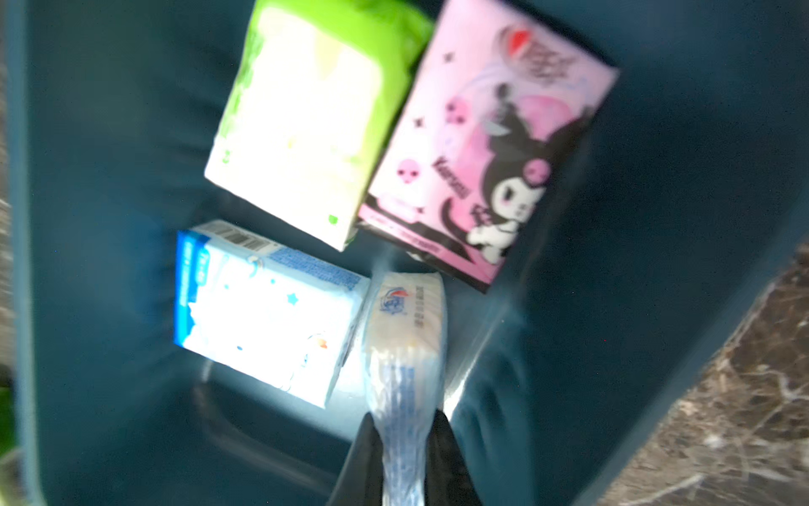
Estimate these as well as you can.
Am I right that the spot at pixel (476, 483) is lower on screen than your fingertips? Yes
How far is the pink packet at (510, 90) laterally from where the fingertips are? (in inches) Right: 1.2 inches
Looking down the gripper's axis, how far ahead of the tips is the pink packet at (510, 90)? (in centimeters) 2.7 centimeters
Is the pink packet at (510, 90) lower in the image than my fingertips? No
